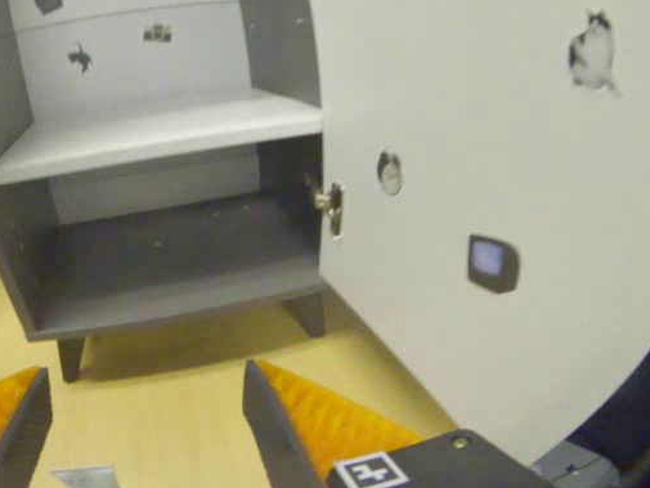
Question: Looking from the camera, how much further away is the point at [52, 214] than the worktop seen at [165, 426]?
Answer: ~11.8 cm

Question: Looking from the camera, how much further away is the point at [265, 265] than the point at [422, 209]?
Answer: ~22.1 cm

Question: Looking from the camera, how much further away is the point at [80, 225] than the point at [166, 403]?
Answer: ~14.2 cm

